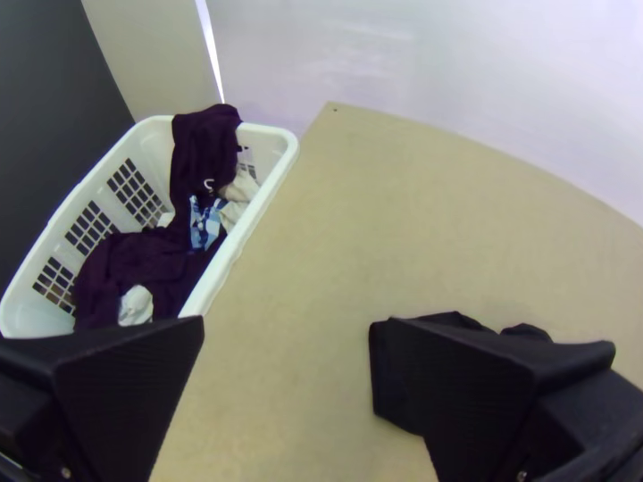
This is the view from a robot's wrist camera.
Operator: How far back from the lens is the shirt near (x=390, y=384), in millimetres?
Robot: Somewhere near 287 mm.
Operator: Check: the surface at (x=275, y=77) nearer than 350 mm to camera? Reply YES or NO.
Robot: NO
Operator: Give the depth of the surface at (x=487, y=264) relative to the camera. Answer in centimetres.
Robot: The depth is 36.3 cm.
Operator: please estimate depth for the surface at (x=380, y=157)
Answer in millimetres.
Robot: It's about 467 mm away.
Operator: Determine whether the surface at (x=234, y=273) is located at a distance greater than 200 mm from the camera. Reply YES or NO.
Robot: YES
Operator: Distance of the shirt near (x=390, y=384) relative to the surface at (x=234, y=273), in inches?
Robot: Estimated: 8.7 in.
